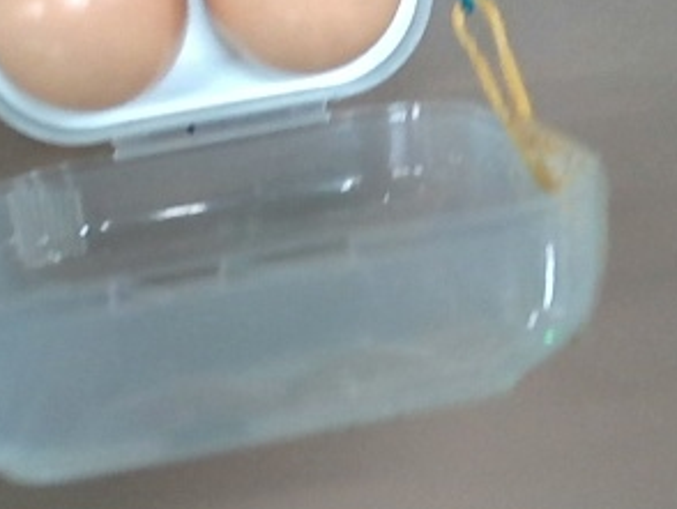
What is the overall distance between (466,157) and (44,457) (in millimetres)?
133

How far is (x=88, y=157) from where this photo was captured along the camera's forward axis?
0.22 meters

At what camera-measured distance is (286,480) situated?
0.891 ft

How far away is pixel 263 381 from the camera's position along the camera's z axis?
0.12 metres

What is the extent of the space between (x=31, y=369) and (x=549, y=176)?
8.4cm

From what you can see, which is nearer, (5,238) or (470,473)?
(5,238)

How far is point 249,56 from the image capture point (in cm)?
18.4

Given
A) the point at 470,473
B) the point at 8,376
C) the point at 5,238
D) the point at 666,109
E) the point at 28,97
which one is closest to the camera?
the point at 8,376

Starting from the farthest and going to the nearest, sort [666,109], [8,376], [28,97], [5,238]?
[666,109], [5,238], [28,97], [8,376]

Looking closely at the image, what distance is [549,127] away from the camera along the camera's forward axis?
0.25m

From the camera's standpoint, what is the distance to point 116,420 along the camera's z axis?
118mm

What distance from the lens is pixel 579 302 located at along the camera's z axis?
0.415 ft

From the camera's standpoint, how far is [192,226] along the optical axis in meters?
0.23

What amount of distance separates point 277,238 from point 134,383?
115 millimetres

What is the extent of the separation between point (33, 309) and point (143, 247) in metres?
0.12

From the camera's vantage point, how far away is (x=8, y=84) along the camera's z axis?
18.2 cm

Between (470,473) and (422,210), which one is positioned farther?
(470,473)

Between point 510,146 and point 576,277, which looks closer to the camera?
point 576,277

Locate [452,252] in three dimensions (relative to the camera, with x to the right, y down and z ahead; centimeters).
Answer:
(1.5, 0.0, 11.9)

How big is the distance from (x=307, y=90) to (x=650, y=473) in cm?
18.0

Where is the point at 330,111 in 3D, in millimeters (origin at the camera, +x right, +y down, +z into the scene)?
(-2, -34, 217)

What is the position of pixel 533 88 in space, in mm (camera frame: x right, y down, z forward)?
(51, -44, 242)

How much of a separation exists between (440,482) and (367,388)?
170 millimetres
